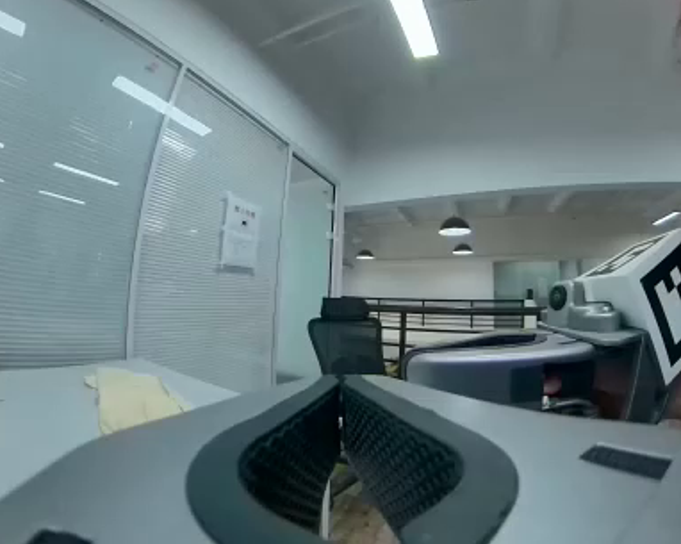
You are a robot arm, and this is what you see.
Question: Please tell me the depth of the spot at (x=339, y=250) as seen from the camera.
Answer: 3.00 m

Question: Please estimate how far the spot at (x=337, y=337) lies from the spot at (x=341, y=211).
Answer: 1.78 m

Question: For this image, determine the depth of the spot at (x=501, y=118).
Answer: 2.30 m

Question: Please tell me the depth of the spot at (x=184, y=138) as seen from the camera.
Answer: 1.28 m

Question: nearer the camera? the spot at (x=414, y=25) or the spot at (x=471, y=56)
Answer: the spot at (x=414, y=25)

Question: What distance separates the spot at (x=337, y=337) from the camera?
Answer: 1.64 m

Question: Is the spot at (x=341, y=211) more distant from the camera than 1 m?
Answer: yes

